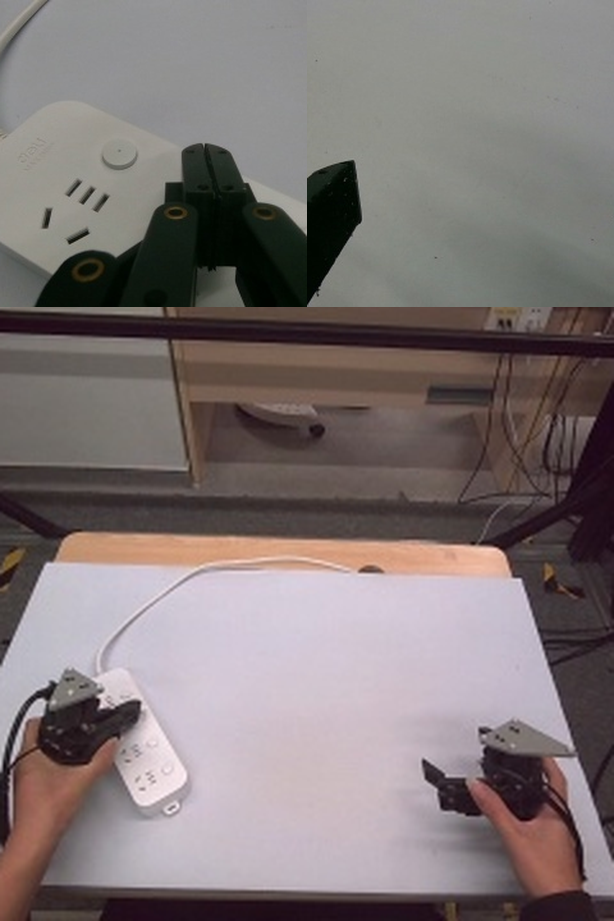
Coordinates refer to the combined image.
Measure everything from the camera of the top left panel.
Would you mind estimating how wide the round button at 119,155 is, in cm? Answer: The round button at 119,155: about 1.4 cm.
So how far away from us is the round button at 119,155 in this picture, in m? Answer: Approximately 0.115 m.
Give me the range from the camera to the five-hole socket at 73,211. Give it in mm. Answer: 101 mm or so.
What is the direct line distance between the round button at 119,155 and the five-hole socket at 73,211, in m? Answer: Roughly 0.028 m.
